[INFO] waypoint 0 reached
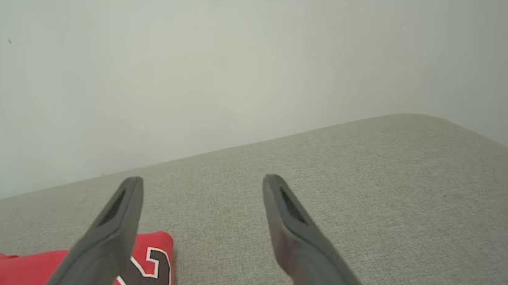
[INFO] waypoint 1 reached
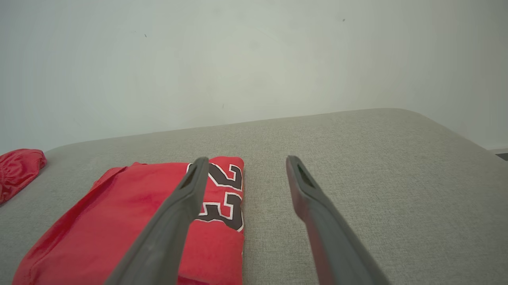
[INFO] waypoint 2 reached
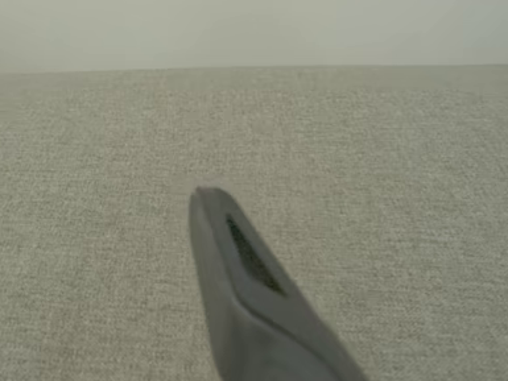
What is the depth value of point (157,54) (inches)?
21.2
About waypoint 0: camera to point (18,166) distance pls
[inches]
23.9
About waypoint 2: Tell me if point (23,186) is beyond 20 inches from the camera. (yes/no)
No
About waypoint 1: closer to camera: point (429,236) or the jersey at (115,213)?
point (429,236)
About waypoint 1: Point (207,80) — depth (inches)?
24.6
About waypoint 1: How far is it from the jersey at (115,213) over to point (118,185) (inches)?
2.1
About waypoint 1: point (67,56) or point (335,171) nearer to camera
point (335,171)
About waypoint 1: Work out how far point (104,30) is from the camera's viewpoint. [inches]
22.2
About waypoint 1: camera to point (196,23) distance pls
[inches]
21.5
